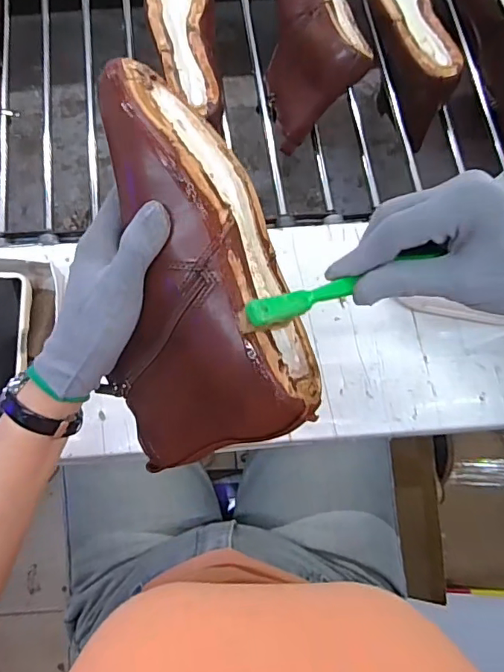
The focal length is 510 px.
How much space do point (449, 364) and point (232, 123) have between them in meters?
0.520

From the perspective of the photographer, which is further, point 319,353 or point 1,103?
point 1,103

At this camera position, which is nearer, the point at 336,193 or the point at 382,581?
the point at 382,581

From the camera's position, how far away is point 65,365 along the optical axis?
30.4 centimetres

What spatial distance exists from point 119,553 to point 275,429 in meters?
0.361

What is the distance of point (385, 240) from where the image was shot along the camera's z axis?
288 mm

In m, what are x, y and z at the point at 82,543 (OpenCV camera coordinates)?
(-0.196, 0.232, 0.586)

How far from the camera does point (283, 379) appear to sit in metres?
0.286

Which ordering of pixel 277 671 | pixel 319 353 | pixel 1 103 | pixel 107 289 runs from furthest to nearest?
1. pixel 1 103
2. pixel 319 353
3. pixel 107 289
4. pixel 277 671

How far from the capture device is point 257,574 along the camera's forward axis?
0.449 metres

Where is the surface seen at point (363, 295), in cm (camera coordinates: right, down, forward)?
(6.2, -2.5, 29.6)

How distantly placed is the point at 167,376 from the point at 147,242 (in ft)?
0.291

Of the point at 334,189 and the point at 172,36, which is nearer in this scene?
the point at 172,36

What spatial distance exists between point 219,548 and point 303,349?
25.5cm

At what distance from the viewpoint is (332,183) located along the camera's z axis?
2.748ft

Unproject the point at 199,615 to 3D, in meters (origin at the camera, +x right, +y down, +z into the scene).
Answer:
(-0.030, 0.149, 0.292)

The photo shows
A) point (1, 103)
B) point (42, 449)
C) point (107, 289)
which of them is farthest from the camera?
point (1, 103)

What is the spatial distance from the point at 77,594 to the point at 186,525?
13.5cm

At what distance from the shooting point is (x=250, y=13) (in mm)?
690

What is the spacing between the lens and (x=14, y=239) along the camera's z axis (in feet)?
1.894

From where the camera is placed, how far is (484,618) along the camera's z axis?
1.109 meters

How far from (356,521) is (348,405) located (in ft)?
0.499

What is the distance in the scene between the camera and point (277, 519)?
0.619 m
